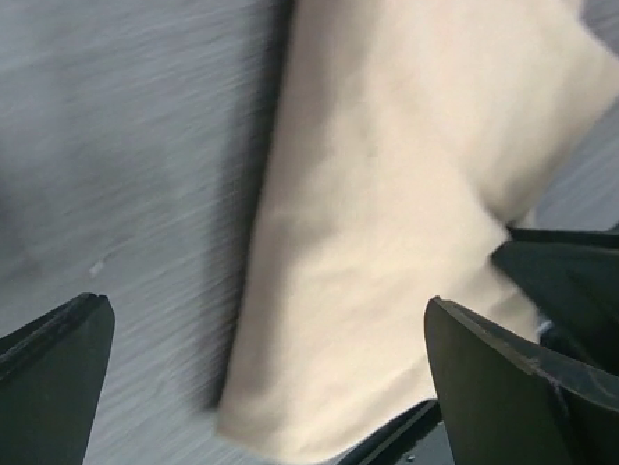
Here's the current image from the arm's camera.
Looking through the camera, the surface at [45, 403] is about 0.102 meters away.
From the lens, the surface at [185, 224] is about 0.186 meters away.
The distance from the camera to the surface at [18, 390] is 0.091 meters.
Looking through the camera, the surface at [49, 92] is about 0.144 meters away.
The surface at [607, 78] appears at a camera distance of 0.295 meters.
